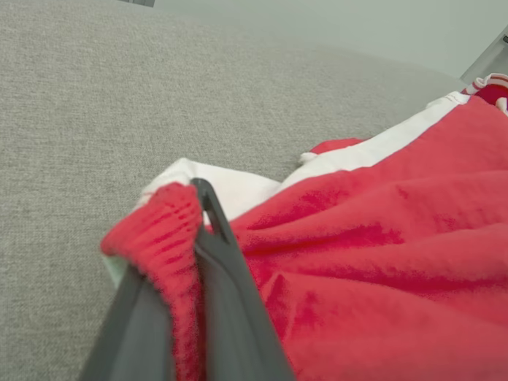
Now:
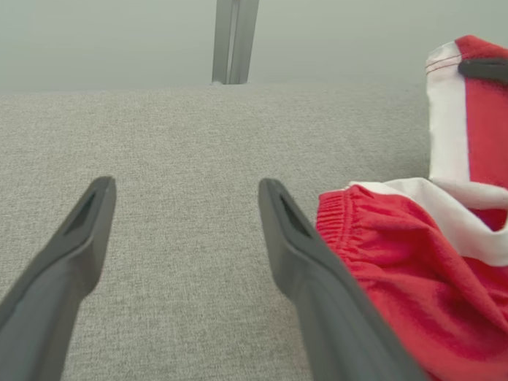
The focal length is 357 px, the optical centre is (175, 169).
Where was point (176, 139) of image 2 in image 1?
[29, 49]
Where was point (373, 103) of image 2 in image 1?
[280, 56]
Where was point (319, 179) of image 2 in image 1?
[207, 133]
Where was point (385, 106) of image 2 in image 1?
[292, 62]
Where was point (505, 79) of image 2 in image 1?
moved
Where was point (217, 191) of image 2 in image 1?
[69, 130]
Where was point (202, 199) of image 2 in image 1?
[44, 139]
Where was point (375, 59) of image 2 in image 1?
[285, 18]
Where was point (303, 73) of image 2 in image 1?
[212, 16]
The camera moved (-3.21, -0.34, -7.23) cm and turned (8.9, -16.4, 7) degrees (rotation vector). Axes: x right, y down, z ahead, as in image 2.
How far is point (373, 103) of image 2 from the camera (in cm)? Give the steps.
Same point in image 1: (280, 56)
Lens distortion: small
With the camera's turn undone = (280, 56) rotated by (-8.9, 16.4, -7) degrees = (384, 85)
Parallax in y = 85 - 103 = -18 px
Pixels from centre = 85 - 169 = -84 px
Depth = (focal length * move down - pixels from centre * move ahead) / parallax = (357 * (-0.34) - (-84) * (-7.23)) / (-18) = (-121.38 - 607.32) / (-18) = -728.7 / (-18) = 40.5 cm
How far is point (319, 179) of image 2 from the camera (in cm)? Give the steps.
Same point in image 1: (207, 133)
Lens distortion: small
With the camera's turn undone = (207, 133) rotated by (-8.9, 16.4, -7) degrees = (314, 178)
Parallax in x = 314 - 319 = -5 px, too small to triangulate
Depth by eye ~ 27.8 cm
